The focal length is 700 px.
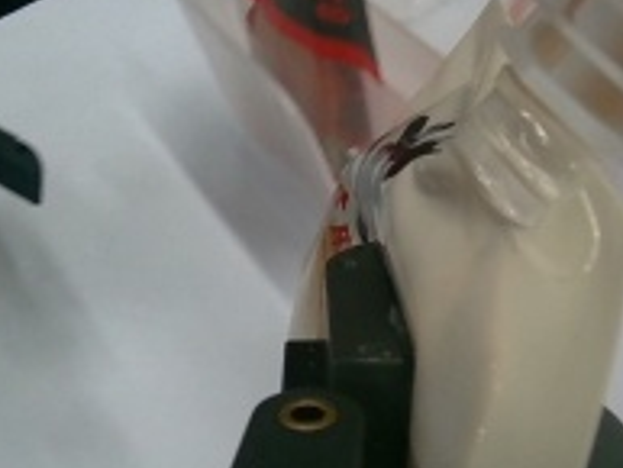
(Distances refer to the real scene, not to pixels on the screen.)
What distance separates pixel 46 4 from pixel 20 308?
228mm

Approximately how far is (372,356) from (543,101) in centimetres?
3.5

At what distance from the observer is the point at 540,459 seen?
0.063 metres

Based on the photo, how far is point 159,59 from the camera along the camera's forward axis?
1.272ft

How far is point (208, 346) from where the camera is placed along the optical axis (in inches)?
10.74

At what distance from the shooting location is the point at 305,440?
68 mm

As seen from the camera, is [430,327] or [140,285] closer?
[430,327]

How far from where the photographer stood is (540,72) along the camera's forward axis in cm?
8.0

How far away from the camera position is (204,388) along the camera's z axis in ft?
0.861

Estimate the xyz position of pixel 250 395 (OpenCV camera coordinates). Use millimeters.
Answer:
(-22, 60, 257)

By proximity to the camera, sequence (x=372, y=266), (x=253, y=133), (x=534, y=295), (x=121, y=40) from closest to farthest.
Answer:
(x=534, y=295) < (x=372, y=266) < (x=253, y=133) < (x=121, y=40)

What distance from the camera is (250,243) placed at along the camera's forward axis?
29.9cm

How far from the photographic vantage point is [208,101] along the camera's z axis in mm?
359

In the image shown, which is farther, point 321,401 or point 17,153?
point 17,153

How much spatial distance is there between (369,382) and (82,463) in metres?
0.209

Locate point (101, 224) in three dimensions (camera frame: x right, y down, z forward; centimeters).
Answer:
(-9.6, -0.4, 32.3)

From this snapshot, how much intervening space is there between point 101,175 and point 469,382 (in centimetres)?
30.0

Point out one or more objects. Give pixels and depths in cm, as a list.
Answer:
- pouch [518, 295]: 7.2 cm
